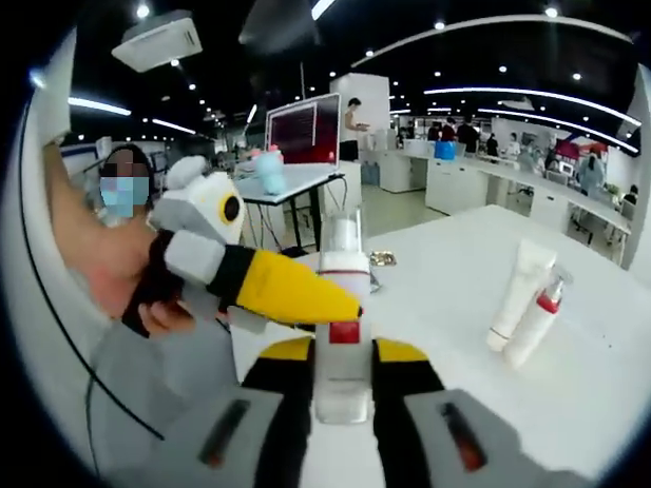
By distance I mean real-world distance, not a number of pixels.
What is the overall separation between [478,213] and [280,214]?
4.995 ft

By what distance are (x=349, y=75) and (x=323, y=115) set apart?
444.9 cm

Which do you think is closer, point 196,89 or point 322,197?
point 322,197

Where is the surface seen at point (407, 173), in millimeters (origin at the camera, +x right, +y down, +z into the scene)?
(1459, -1271, 3629)

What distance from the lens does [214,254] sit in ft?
0.315

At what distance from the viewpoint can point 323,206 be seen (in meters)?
2.102

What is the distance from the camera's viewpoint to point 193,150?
4.616 m

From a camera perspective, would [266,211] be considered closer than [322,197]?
Yes

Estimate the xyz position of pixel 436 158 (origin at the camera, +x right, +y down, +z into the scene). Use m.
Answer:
(1.466, -1.151, 2.541)

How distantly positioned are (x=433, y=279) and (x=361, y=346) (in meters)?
0.396

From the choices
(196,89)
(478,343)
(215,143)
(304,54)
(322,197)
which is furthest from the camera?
(215,143)

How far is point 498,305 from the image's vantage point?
1.073ft

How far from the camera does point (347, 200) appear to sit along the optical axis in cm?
213.9

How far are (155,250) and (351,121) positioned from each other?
188.59 inches

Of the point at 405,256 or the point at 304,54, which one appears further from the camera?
the point at 304,54

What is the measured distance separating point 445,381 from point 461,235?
1.665ft

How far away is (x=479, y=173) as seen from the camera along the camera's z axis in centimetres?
207.0

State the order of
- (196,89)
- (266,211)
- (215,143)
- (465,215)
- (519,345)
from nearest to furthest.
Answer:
(519,345), (465,215), (266,211), (196,89), (215,143)

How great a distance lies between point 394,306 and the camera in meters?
0.381

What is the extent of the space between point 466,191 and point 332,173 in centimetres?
243.5

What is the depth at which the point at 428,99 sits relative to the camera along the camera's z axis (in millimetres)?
4523

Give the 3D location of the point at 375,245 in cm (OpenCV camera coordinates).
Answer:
(13.5, 0.3, 59.4)

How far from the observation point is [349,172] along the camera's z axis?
79.72 inches
